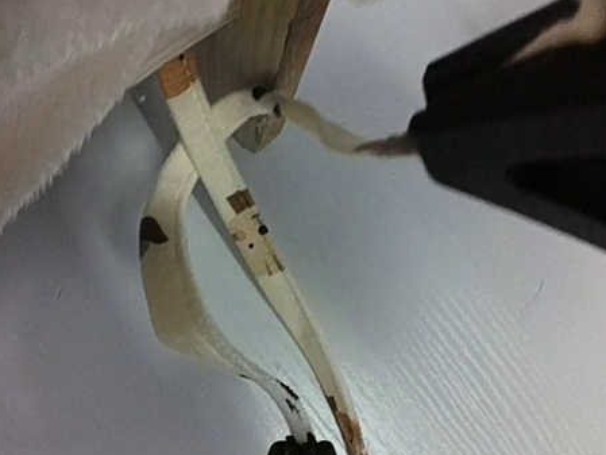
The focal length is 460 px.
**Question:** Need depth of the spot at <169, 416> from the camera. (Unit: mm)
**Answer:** Looks like 150mm.

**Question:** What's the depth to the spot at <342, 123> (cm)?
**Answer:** Roughly 18.8cm from the viewpoint.

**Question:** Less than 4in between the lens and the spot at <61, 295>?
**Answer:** no

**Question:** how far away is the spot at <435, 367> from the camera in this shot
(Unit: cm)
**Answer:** Approximately 17.2cm.

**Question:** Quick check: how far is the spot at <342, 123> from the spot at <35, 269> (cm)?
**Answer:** It comes to 13.5cm.

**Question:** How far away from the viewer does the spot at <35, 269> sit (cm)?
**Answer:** Maybe 15.2cm.

